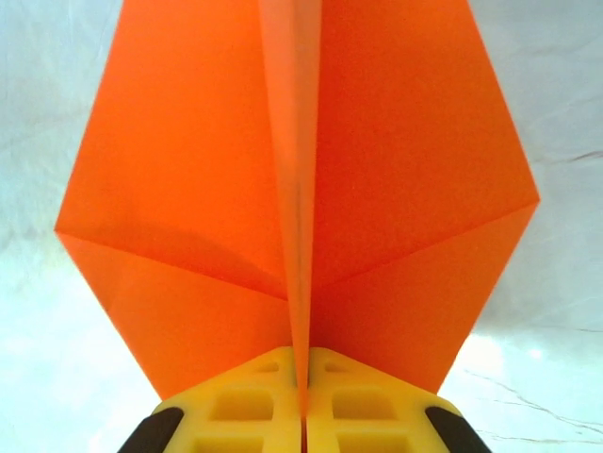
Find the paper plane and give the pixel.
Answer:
[301, 189]

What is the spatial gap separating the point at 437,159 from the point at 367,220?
0.022m

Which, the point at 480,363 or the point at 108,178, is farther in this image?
the point at 480,363

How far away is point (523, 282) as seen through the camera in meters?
0.104

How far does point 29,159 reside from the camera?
146 millimetres

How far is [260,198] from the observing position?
86mm

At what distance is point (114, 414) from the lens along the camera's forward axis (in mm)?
161

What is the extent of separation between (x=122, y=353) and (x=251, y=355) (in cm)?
8.8

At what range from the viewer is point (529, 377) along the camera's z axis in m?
0.109

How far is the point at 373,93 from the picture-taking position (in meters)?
0.084

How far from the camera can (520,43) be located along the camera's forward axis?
0.307ft

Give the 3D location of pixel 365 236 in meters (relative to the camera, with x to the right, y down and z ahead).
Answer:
(0.016, 0.002, 0.085)

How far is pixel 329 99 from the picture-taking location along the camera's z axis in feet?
0.274

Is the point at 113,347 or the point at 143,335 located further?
the point at 113,347

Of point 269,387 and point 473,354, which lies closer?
point 269,387

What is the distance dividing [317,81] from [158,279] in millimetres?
60

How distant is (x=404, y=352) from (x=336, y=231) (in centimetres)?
3.6

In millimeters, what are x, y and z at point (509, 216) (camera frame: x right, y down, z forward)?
(52, -3, 90)
